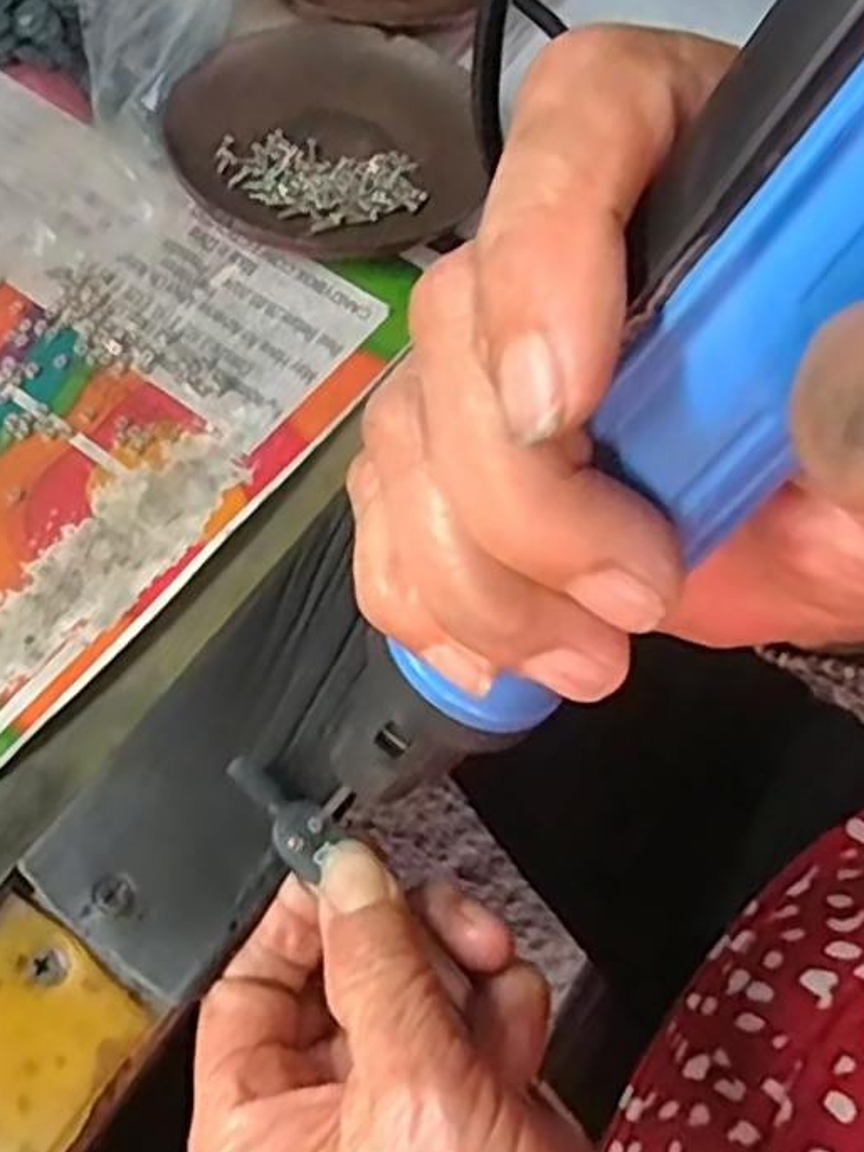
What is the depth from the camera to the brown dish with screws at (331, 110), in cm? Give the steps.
Edges: (163, 140), (475, 140)
Actual span across the view ≈ 11.1 cm
Apparent span = 475 − 163 = 312 px
Focal length ≈ 1050 px
Distance = focal length × actual span ÷ apparent span = 1050 × 11.1 ÷ 312 = 37.4 cm
